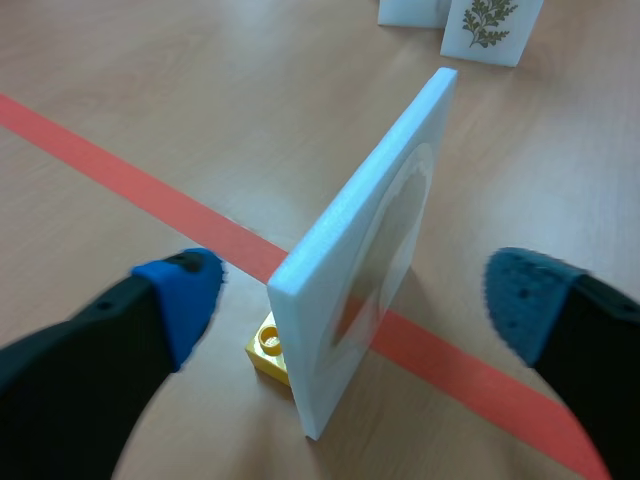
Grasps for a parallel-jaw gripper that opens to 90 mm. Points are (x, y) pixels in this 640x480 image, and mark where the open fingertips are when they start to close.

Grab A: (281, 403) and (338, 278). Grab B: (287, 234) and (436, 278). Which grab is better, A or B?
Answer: B

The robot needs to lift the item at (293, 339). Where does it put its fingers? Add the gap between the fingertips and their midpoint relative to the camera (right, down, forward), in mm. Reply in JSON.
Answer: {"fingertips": [[317, 211], [442, 242]], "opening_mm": 36, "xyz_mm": [15, -6, 110]}

